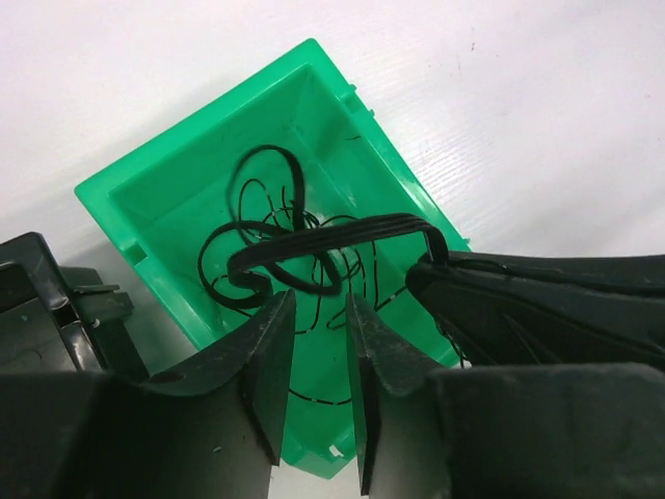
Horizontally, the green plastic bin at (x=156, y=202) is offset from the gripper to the left.
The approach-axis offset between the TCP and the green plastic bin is 3 inches.
